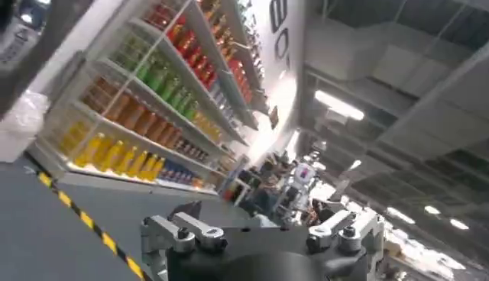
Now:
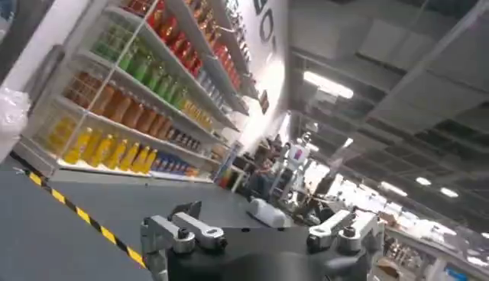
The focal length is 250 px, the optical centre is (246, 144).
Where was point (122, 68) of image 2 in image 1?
[139, 77]
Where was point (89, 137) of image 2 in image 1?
[100, 142]
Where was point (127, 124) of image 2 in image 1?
[138, 131]
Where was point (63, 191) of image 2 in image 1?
[69, 194]
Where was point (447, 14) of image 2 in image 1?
[463, 44]
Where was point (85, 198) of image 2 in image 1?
[90, 202]
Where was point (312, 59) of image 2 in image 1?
[325, 79]
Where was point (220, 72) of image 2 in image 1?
[233, 87]
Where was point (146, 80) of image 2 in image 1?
[160, 90]
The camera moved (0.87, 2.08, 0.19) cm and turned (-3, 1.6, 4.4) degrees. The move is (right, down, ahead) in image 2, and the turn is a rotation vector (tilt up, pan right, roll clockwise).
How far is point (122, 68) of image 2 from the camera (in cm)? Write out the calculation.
In image 1: (139, 77)
Lens distortion: small
Without the rotation = (139, 77) rotated by (3, -1.6, -4.4) degrees = (123, 71)
Disparity in y = 71 - 68 = 3 px, too small to triangulate
Estimated depth ≈ 139.4 cm
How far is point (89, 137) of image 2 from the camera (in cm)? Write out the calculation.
In image 1: (100, 142)
Lens distortion: small
Without the rotation = (100, 142) rotated by (3, -1.6, -4.4) degrees = (90, 140)
Disparity in y = 140 - 137 = 3 px, too small to triangulate
Estimated depth ≈ 143.7 cm
